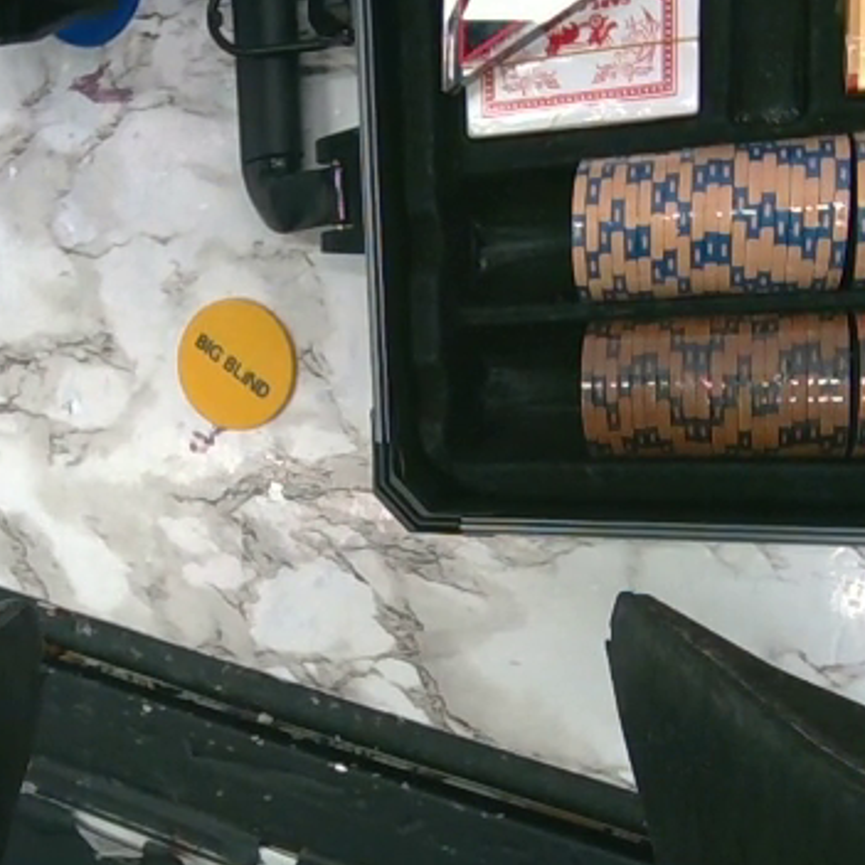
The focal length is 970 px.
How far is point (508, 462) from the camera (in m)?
0.291
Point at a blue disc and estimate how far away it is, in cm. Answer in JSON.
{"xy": [117, 25], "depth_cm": 35.1}
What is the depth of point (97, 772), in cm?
42.0
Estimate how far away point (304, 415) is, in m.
0.352
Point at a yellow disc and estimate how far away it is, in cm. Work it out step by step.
Location: (237, 348)
Opposite edges: (236, 299), (236, 427)
Size in the image = 427 - 299 = 128 px
Actual size ~ 4.7 cm
Distance = focal length * actual size / size in the image = 970 * 4.7 / 128 = 35.6 cm
